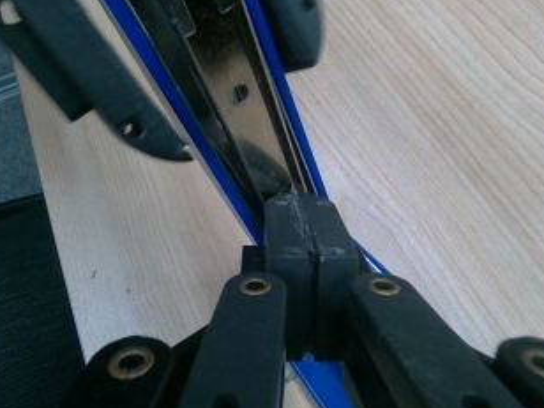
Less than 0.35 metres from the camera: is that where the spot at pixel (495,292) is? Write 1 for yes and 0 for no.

1

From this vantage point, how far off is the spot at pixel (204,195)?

0.180 metres.

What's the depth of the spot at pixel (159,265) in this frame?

0.168 metres.

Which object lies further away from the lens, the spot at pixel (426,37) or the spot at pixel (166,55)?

The spot at pixel (426,37).

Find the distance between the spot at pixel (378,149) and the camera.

0.183 metres.

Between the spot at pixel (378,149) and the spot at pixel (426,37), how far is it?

0.076 metres.

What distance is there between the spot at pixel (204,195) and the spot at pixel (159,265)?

0.038 metres.

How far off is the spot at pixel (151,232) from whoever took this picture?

0.174 metres.

